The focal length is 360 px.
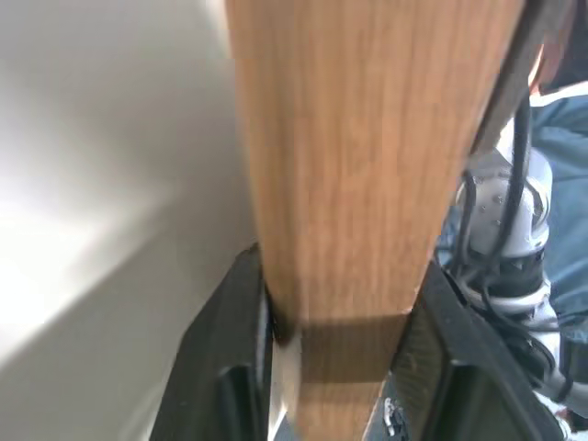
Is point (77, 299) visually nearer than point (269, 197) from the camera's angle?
No

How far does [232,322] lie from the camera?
0.062 metres

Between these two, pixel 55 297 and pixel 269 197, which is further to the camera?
pixel 55 297

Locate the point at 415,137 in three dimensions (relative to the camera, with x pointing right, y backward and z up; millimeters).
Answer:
(17, -50, 12)

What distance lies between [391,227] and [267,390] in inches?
1.50

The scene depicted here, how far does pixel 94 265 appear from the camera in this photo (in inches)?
3.24

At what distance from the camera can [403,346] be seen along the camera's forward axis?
7.0 centimetres

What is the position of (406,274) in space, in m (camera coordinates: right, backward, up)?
(0.019, -0.061, -0.009)

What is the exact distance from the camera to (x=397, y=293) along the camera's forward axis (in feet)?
0.207

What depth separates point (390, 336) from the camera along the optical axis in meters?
0.070

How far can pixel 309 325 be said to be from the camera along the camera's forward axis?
0.067 metres

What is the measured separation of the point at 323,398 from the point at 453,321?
41mm

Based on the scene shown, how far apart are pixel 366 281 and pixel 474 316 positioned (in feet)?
0.070

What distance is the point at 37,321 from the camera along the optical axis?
0.243 ft

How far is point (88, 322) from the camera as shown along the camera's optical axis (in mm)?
82

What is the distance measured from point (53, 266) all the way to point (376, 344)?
0.069m

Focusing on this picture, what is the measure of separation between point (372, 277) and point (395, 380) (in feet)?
0.101

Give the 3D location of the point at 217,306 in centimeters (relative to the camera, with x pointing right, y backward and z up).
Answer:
(-1.4, -6.6, -1.5)

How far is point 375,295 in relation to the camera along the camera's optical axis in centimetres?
6.3
